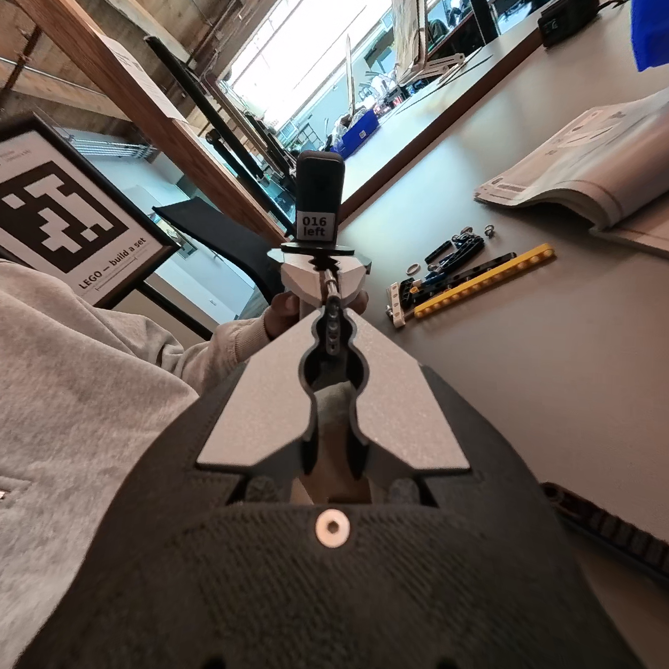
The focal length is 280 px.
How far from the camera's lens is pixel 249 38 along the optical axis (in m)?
4.61

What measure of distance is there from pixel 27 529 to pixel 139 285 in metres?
0.55

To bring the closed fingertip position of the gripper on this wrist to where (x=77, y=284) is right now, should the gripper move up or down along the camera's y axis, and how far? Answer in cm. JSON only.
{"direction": "up", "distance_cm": 7.8}

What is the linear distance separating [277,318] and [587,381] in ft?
0.75

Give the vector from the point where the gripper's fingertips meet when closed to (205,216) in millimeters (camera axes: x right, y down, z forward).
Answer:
(-550, -488, 1044)

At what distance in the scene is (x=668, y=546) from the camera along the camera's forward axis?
3.07 inches

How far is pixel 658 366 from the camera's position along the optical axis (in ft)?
0.38

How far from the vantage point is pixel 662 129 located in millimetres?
155

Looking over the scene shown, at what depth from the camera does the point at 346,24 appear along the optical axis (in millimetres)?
4514

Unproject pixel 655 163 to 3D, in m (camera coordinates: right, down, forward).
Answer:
(0.173, -0.092, 0.151)

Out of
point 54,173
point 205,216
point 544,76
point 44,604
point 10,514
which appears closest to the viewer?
point 44,604

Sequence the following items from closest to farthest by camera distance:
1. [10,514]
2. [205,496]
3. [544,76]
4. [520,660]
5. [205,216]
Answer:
1. [520,660]
2. [205,496]
3. [10,514]
4. [544,76]
5. [205,216]

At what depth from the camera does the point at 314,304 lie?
16.8cm

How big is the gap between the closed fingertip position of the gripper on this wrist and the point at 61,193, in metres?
0.67

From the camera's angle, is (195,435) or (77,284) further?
(77,284)

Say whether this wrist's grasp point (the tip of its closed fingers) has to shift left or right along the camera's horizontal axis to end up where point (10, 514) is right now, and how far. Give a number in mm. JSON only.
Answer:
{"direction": "left", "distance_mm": 178}

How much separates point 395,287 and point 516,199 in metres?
0.13

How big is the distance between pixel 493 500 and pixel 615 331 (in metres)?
0.13

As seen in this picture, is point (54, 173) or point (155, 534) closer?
point (155, 534)

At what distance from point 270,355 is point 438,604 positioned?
0.07m

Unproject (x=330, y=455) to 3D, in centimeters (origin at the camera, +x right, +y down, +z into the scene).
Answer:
(-0.3, 9.0, 21.0)

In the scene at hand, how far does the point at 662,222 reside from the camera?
152mm

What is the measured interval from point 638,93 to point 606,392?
1.017ft

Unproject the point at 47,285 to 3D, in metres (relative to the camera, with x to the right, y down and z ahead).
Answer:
(-0.286, -0.049, 0.280)

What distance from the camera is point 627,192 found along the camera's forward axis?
15.6cm

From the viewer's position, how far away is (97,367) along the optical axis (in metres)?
0.24

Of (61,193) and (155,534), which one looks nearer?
(155,534)
